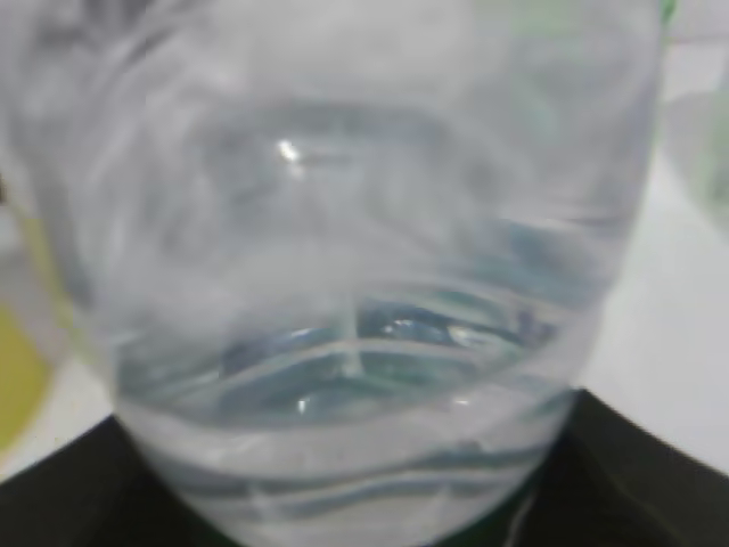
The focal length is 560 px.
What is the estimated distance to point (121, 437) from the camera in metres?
0.081

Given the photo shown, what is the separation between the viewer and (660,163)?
8.66 inches
